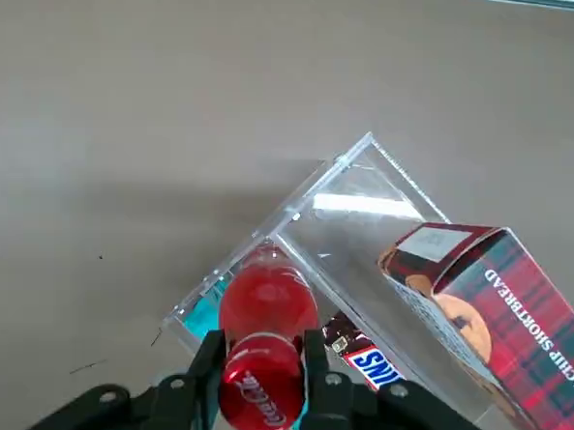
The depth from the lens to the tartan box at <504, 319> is 144 mm.
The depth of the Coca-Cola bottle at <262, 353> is 123 mm.
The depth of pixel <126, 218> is 373 mm.
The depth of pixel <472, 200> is 385 mm.
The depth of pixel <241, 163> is 374 mm.
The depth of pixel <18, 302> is 375 mm.
